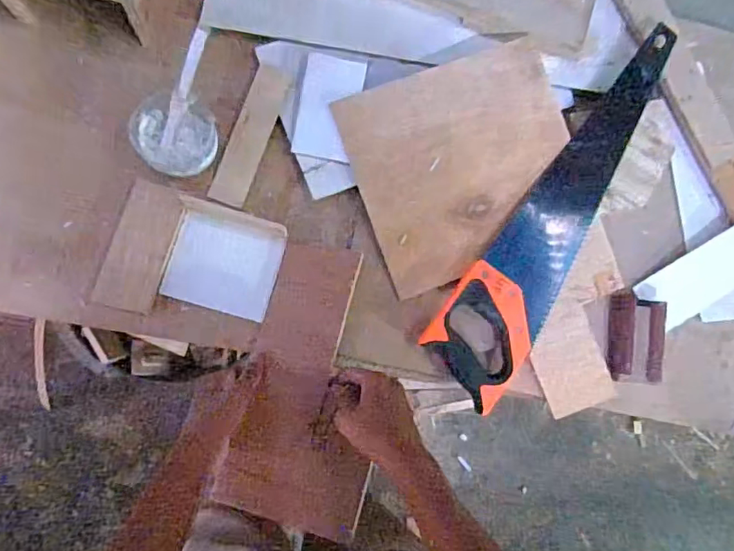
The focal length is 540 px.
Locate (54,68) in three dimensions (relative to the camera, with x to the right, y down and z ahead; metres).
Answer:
(-0.368, -0.243, 0.637)

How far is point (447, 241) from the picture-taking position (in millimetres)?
639

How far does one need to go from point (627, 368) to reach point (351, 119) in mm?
448

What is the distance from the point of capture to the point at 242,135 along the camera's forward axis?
0.64 metres

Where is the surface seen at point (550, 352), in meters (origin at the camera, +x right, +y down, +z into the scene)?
(0.222, 0.093, 0.645)

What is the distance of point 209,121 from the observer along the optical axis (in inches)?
24.80

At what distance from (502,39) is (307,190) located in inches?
11.86

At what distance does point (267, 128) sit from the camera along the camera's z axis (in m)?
0.65

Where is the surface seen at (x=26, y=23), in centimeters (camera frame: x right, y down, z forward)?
(-39.3, -29.1, 62.7)

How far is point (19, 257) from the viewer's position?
0.60 meters

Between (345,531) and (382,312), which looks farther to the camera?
(382,312)

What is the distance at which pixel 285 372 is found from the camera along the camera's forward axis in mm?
603

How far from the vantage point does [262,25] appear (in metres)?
0.67

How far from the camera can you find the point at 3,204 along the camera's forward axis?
61.2 cm

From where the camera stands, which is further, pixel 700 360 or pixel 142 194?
pixel 700 360

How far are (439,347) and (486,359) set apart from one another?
0.07 metres

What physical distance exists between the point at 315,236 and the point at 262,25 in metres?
0.27

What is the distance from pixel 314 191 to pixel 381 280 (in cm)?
13.5

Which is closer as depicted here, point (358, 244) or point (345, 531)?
point (345, 531)

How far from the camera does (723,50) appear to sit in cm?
71.1

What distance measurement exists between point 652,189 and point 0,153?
79.0cm
